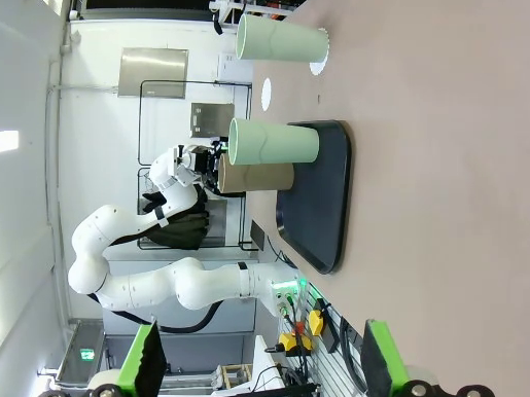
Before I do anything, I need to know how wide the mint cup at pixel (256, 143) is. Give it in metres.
0.069 m

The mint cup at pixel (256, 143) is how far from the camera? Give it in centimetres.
63.3 cm

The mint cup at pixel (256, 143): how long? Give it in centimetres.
16.9 cm

